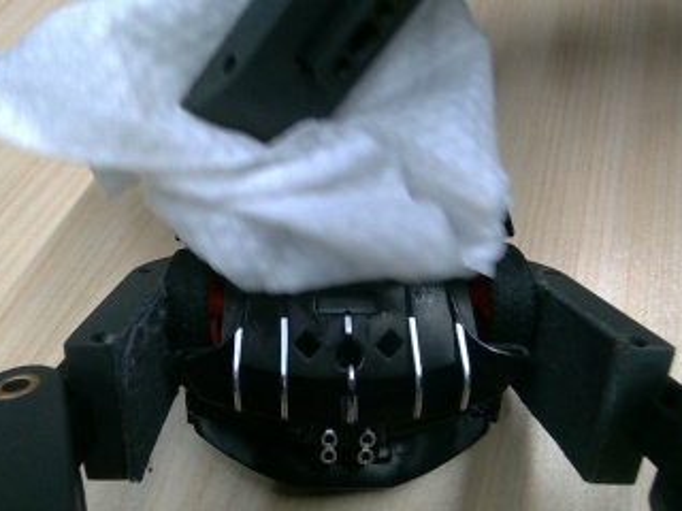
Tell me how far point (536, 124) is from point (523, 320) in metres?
0.093

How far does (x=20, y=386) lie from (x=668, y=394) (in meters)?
0.088

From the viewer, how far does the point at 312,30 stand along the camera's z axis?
0.235ft

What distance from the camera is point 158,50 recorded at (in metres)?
0.067

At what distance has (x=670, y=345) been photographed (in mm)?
65

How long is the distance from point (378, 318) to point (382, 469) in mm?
27

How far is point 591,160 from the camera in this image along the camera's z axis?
0.462 ft

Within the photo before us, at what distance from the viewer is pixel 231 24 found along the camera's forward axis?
0.071m

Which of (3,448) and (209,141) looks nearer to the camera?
(3,448)

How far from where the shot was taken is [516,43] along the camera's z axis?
169mm

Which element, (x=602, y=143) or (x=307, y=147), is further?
(x=602, y=143)

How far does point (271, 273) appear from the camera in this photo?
0.071 m

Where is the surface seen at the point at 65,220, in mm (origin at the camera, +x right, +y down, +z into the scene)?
(-88, -11, 140)

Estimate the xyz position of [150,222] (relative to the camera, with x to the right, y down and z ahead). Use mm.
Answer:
(-59, -10, 137)

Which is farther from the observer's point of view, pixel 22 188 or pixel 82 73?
pixel 22 188

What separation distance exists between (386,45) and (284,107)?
0.023 meters

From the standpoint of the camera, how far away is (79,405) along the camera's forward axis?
0.060m
